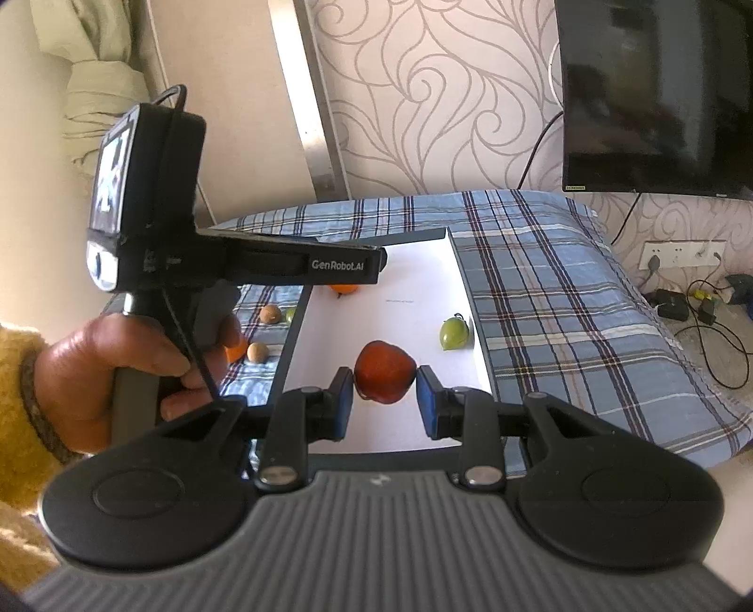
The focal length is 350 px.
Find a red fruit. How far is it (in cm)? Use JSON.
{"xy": [385, 370], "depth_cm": 13.6}
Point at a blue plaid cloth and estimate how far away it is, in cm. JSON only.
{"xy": [568, 328], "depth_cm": 31.8}
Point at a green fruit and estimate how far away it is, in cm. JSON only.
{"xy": [453, 334], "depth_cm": 31.1}
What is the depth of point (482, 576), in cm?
3.3
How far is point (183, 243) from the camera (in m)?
0.120
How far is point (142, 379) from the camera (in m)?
0.128
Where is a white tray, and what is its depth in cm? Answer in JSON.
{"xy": [419, 290], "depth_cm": 40.5}
